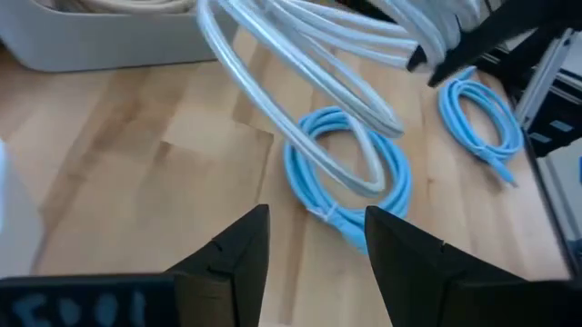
### What two moves in the plane perpendicular to the gripper's axis would put the TCP in line with the grey bin @ 57,41?
(a) right by 0.178m, then up by 0.068m (b) left by 0.178m, then up by 0.068m (c) right by 0.178m, then down by 0.068m (d) left by 0.178m, then down by 0.068m
(b)

### How deep is the grey bin @ 57,41 relative to the fingertips, in the gripper's pointing direction?
(a) 0.256m (b) 0.128m (c) 0.064m
(b)

